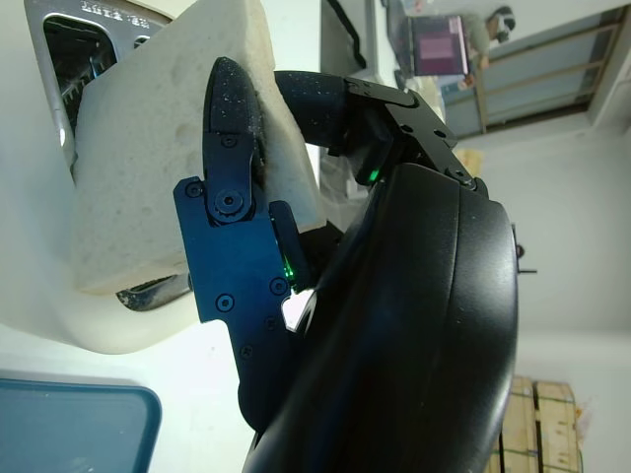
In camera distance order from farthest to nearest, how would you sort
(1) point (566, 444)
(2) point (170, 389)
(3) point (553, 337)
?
(3) point (553, 337), (1) point (566, 444), (2) point (170, 389)

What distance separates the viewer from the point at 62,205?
0.124 metres

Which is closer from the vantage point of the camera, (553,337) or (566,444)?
(566,444)

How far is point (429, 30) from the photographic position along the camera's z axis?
4.244ft

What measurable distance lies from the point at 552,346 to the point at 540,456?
1.007 metres

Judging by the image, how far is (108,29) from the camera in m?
0.149

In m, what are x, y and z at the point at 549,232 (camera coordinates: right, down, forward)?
(2.797, 0.009, 3.353)

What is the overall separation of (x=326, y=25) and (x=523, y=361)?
350.3 cm

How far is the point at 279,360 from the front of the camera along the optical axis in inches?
2.66

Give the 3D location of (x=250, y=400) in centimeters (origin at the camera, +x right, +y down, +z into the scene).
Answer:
(-1.2, 3.8, 6.6)

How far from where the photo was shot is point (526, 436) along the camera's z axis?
2.452m

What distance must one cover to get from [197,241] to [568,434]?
140.55 inches

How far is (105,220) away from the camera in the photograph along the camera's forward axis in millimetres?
117

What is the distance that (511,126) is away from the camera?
13.591ft

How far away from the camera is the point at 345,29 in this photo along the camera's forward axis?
244.2cm

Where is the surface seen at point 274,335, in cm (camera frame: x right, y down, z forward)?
(-0.7, 2.4, 6.9)

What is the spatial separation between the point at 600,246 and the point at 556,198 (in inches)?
27.65

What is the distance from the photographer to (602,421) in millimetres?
2384

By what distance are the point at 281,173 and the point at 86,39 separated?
13.5cm

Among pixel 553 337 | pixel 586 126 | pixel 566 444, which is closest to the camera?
pixel 566 444

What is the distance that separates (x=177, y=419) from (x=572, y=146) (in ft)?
16.364

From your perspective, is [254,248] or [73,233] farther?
[73,233]
